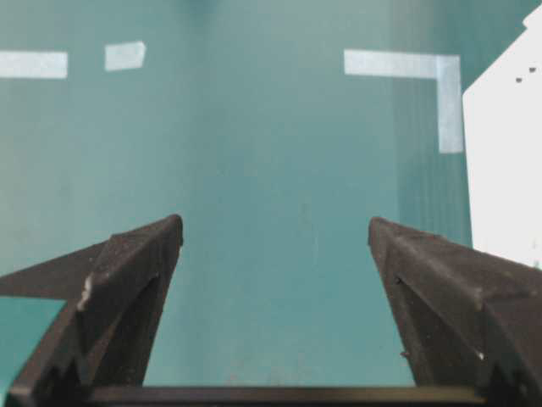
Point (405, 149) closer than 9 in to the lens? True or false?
false

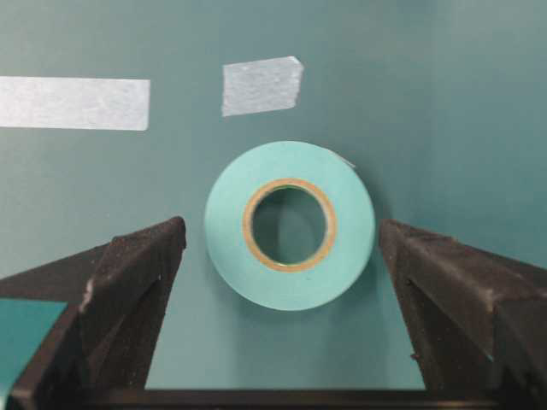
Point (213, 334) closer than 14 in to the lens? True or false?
true

